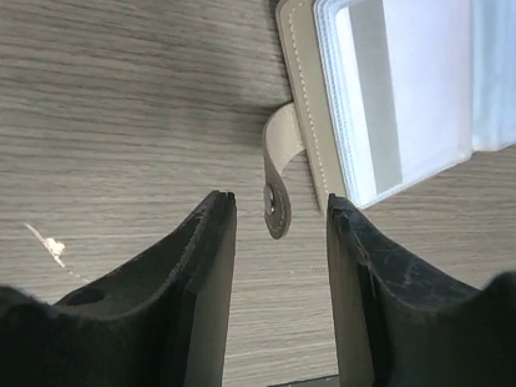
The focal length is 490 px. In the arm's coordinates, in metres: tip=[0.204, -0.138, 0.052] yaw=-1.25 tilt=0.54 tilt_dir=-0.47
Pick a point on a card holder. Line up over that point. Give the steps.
Card holder: pixel (459, 46)
Where the gripper would land: (236, 146)
Error right in the picture ≈ 0.086 m
Error up in the picture ≈ 0.031 m
Picture right, in the arm's axes = (cos(yaw), sin(yaw)) = (cos(-1.25), sin(-1.25)) = (0.315, -0.949)
Picture up, in the arm's axes = (-sin(yaw), cos(yaw)) = (0.949, 0.315)
Move = error right × picture right + error up × picture up = 0.086 × (0.315, -0.949) + 0.031 × (0.949, 0.315) = (0.057, -0.072) m
New position = tip + move = (0.204, -0.138) + (0.057, -0.072) = (0.261, -0.210) m
Distance to move = √(0.057² + (-0.072)²) = 0.092 m
Lined up already (within 0.02 m)? 0.092 ≥ 0.02, so no
